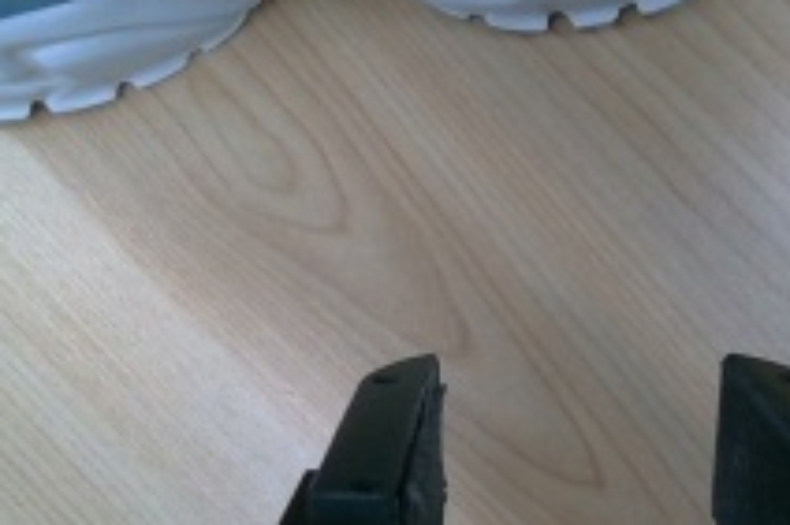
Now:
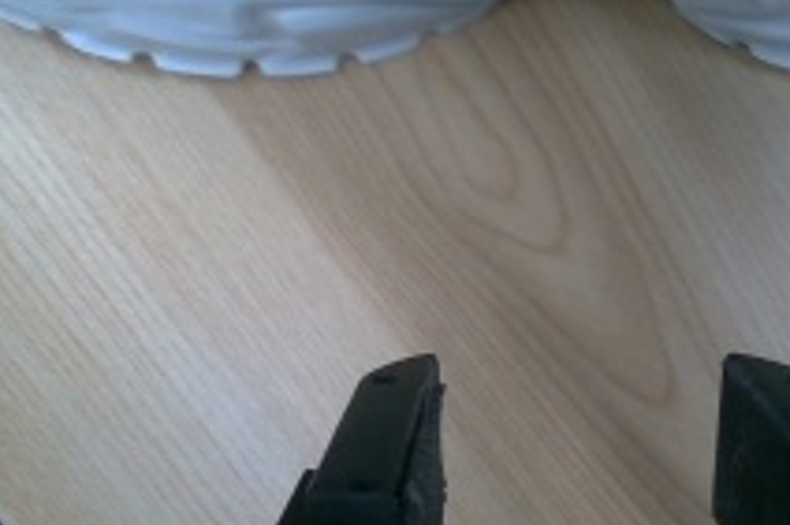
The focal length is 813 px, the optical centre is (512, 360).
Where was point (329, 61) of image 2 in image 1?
[109, 91]
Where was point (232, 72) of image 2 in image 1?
[24, 114]
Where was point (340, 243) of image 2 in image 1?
[145, 252]
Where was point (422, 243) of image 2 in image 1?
[218, 241]
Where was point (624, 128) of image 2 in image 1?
[385, 109]
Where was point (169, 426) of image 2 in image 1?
[15, 439]
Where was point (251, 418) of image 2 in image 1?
[87, 422]
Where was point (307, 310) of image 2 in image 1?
[123, 317]
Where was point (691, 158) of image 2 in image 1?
[451, 126]
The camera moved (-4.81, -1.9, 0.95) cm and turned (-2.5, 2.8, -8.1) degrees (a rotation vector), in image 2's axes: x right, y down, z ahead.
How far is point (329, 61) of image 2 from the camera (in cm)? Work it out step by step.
In image 1: (109, 91)
Lens distortion: small
Without the rotation = (109, 91) rotated by (2.5, -2.8, 8.1) degrees = (98, -16)
Parallax in x = 98 − 329 = -231 px
Pixels from centre = 98 − 512 = -414 px
Depth = (focal length × move right − pixels from centre × move ahead) ÷ parallax = (813 × (-4.81) − (-414) × 0.95) ÷ (-231) = (-3910.53 − (-393.3)) ÷ (-231) = -3517.23 ÷ (-231) = 15.2 cm
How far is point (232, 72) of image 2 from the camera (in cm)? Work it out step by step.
In image 1: (24, 114)
Lens distortion: small
Without the rotation = (24, 114) rotated by (2.5, -2.8, 8.1) degrees = (4, -6)
Parallax in x = 4 − 232 = -228 px
Pixels from centre = 4 − 512 = -508 px
Depth = (focal length × move right − pixels from centre × move ahead) ÷ parallax = (813 × (-4.81) − (-508) × 0.95) ÷ (-228) = (-3910.53 − (-482.6)) ÷ (-228) = -3427.93 ÷ (-228) = 15.0 cm
